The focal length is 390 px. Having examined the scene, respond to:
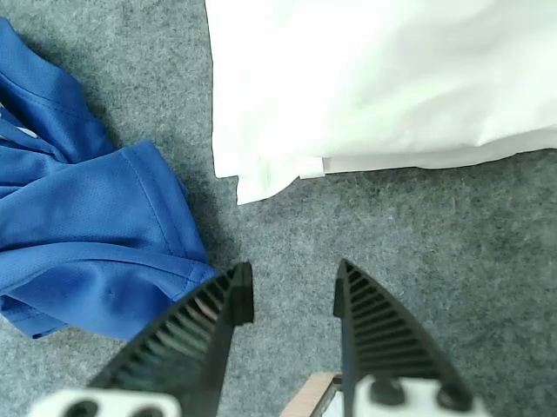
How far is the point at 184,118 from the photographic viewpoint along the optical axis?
0.232 m

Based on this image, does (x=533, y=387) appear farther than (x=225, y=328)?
Yes

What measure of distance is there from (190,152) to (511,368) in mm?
218

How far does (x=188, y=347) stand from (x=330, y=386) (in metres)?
0.166

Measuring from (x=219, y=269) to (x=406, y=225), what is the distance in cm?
11.1

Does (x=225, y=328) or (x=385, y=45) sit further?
(x=385, y=45)

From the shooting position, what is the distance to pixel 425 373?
80 mm

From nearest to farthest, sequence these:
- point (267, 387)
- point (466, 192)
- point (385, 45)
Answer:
point (385, 45), point (466, 192), point (267, 387)

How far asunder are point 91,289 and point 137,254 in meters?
0.028

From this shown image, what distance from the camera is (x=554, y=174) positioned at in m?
0.206

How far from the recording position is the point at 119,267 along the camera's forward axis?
19.4cm

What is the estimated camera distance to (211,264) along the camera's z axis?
0.237m

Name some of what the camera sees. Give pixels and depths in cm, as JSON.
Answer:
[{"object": "table", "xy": [452, 226], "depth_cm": 21.5}, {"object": "blue shirt", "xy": [78, 234], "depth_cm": 19.7}]

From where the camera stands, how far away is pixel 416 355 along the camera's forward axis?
85 mm

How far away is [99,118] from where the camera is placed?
240mm

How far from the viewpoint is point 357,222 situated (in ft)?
0.728

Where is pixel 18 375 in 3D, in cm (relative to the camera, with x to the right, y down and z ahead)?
(-17.4, 11.1, 26.3)

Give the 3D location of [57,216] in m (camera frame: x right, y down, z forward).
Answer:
(-0.109, 0.003, 0.195)
